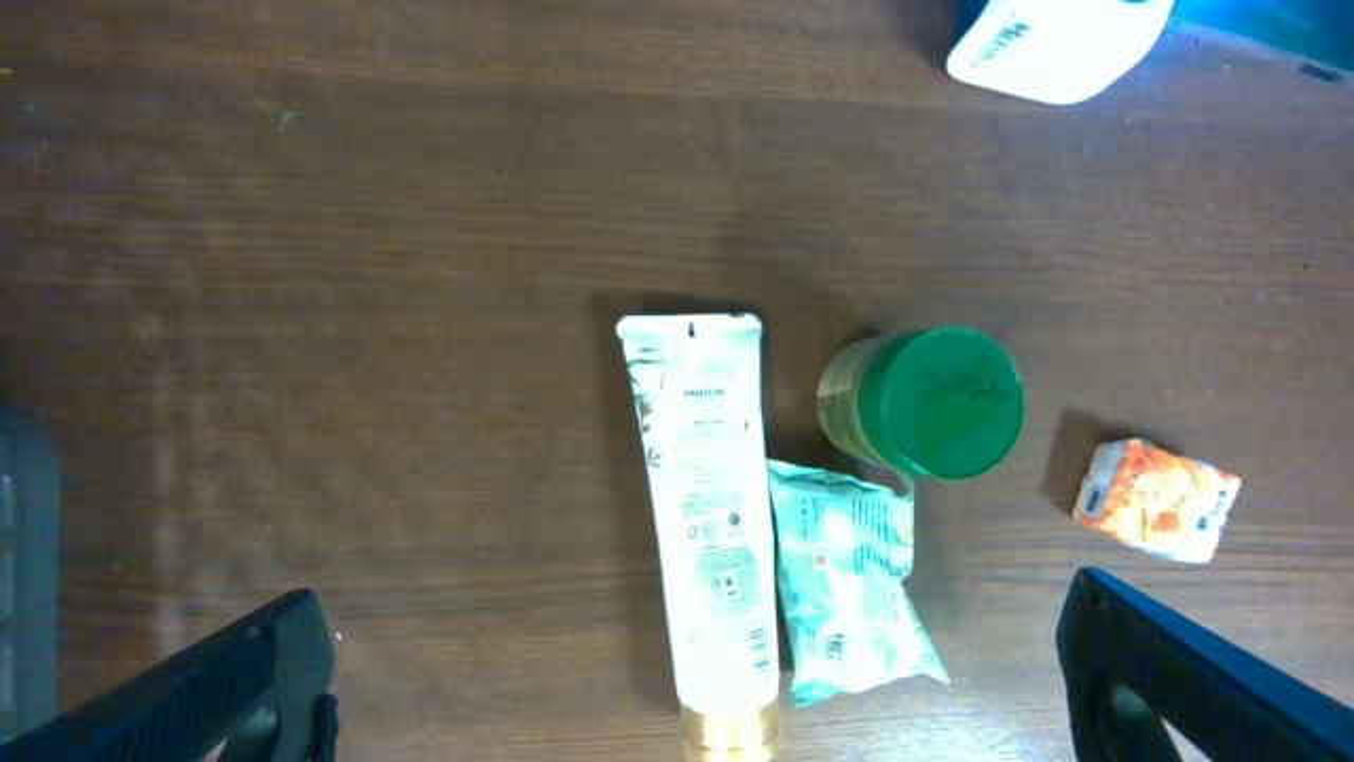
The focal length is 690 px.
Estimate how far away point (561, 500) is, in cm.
35.2
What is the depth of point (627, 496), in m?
0.356
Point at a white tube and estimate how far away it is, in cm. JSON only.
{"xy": [692, 352], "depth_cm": 34.0}
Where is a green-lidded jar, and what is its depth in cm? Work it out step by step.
Location: (919, 390)
Opposite edges: (920, 333), (920, 475)
Apparent span = 475 - 333 = 142 px
Physical span ≈ 6.0 cm
Distance from the camera = focal length · physical span / apparent span = 690 · 6.0 / 142 = 29.2 cm
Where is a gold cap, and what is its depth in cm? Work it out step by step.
Location: (745, 729)
Opposite edges: (686, 731), (777, 731)
Apparent span = 777 - 686 = 91 px
Physical span ≈ 4.3 cm
Distance from the camera = focal length · physical span / apparent span = 690 · 4.3 / 91 = 32.6 cm
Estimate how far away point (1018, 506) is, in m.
0.385
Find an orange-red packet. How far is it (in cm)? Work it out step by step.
Location: (1154, 498)
Opposite edges: (1087, 475), (1221, 524)
Apparent span = √((1221 - 1087)² + (524 - 475)²) = 143 px
Physical span ≈ 7.4 cm
Distance from the camera = focal length · physical span / apparent span = 690 · 7.4 / 143 = 35.7 cm
